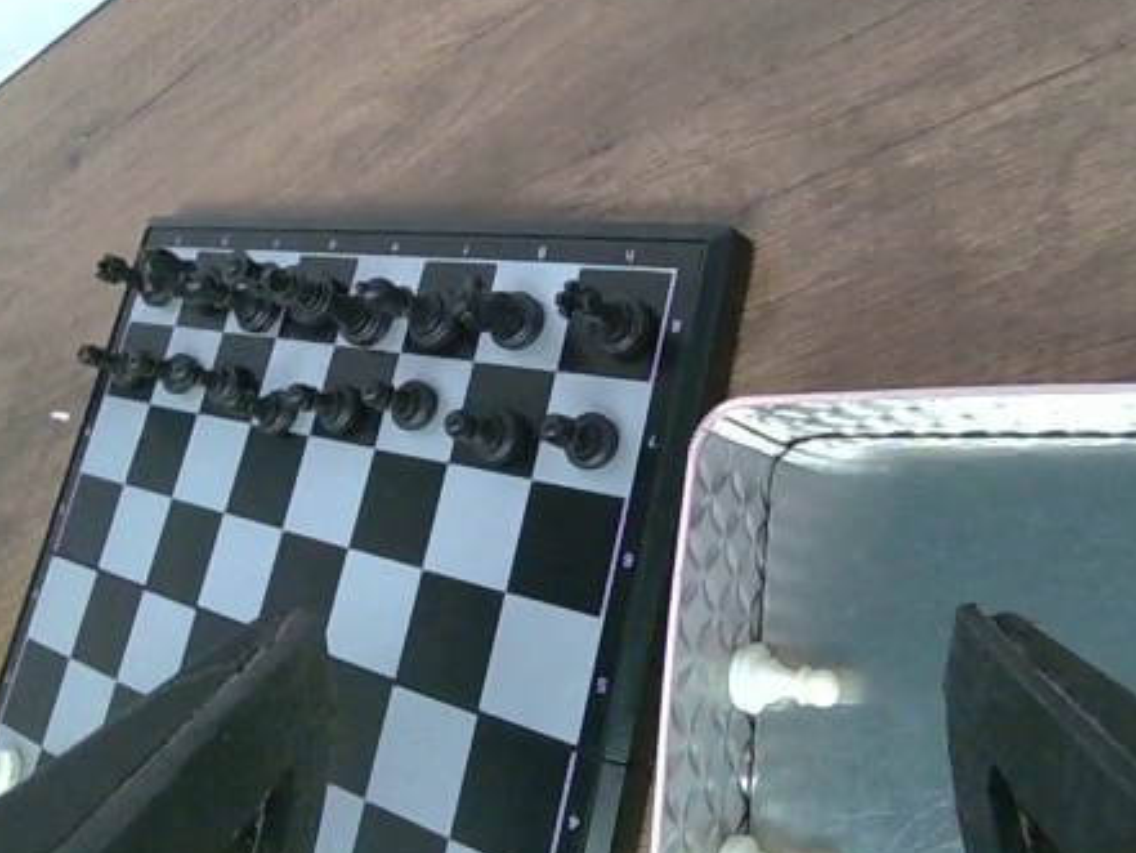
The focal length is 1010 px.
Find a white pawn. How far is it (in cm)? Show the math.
Pixel: (761, 684)
Edges: (730, 679), (838, 679)
Span in pixels = 838 - 730 = 108 px
True span: about 2.5 cm
Depth = focal length * true span / span in pixels = 1010 * 2.5 / 108 = 23.4 cm
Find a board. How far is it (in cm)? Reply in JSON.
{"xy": [485, 596], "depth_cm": 28.0}
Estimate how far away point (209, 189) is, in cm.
44.0
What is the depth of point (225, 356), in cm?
37.2
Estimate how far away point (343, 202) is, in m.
0.390
